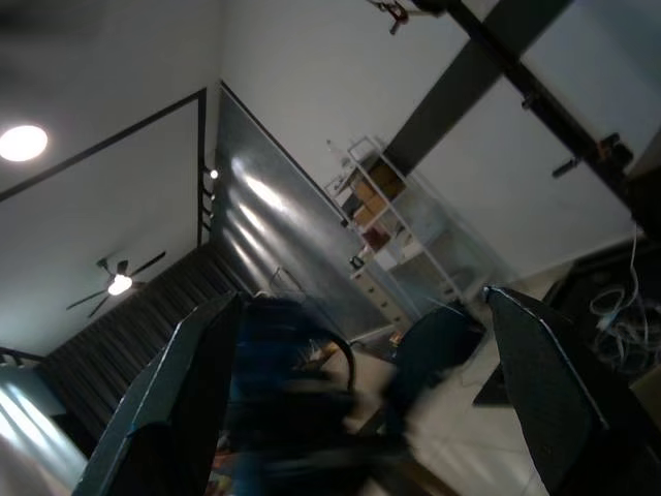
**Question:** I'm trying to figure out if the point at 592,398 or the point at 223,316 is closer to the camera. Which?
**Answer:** Of the two, the point at 592,398 and the point at 223,316, the one nearest the camera is the point at 592,398.

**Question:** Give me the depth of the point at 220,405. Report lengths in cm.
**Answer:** By my estimate, the point at 220,405 is 8.5 cm from the camera.

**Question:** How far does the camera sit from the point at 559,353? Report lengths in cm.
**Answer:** By my estimate, the point at 559,353 is 7.8 cm from the camera.

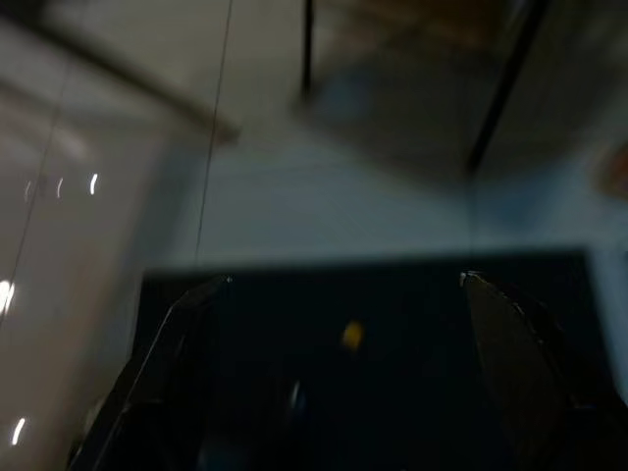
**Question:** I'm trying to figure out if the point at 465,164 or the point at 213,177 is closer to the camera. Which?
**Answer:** Of the two, the point at 465,164 and the point at 213,177, the one nearest the camera is the point at 465,164.

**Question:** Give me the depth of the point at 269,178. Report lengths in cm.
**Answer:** By my estimate, the point at 269,178 is 94.0 cm from the camera.

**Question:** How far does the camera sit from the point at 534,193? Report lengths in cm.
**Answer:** By my estimate, the point at 534,193 is 81.0 cm from the camera.

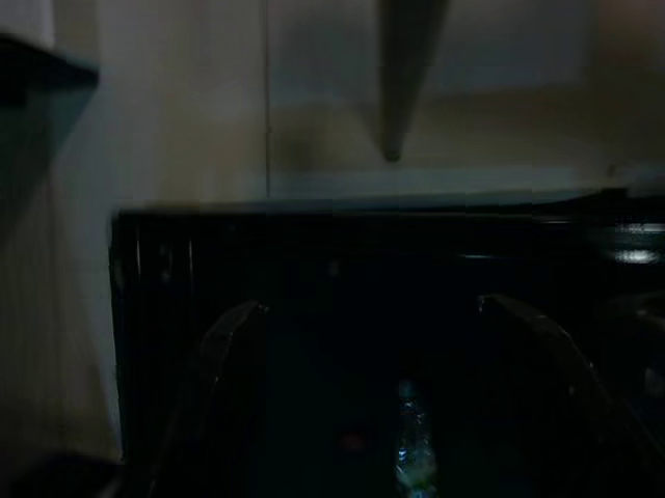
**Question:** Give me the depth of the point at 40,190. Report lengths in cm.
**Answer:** By my estimate, the point at 40,190 is 90.8 cm from the camera.

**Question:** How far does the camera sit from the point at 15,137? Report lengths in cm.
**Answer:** By my estimate, the point at 15,137 is 90.9 cm from the camera.

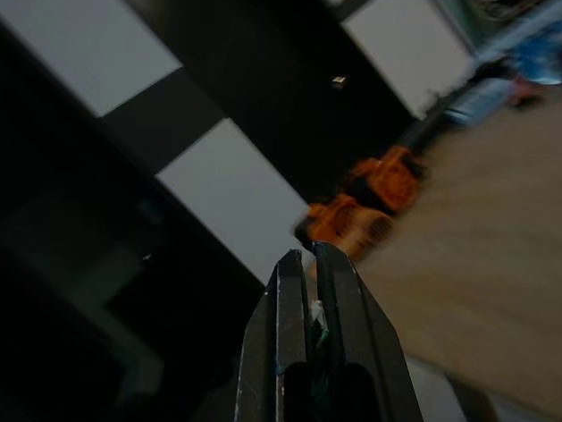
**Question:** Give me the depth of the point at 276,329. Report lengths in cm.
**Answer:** By my estimate, the point at 276,329 is 7.5 cm from the camera.

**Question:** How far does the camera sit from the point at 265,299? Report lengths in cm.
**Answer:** By my estimate, the point at 265,299 is 8.8 cm from the camera.

